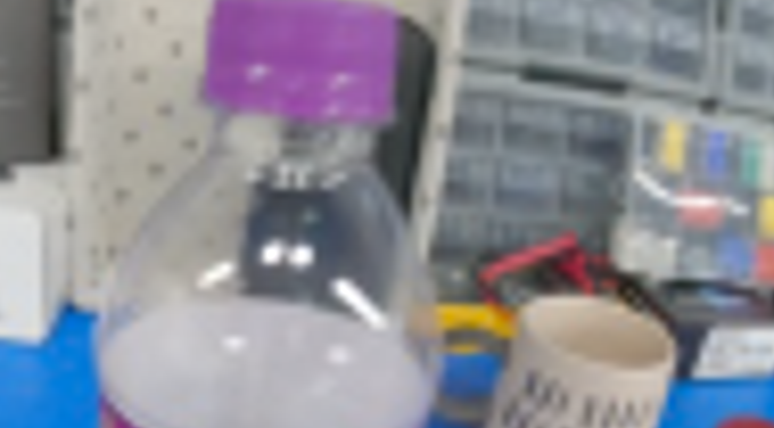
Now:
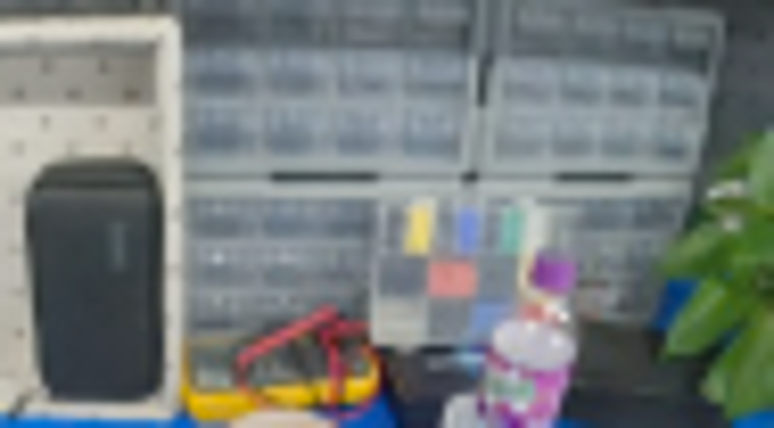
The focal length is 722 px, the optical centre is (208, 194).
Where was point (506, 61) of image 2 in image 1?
out of view
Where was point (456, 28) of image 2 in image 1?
out of view
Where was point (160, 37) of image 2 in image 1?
out of view
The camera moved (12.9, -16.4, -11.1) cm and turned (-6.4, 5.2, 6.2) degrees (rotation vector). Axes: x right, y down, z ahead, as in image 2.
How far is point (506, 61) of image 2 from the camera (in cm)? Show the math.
In image 1: out of view, so can't triangulate
Depth ≈ 60.4 cm
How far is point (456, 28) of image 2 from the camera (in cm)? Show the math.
In image 1: out of view, so can't triangulate
Depth ≈ 59.2 cm
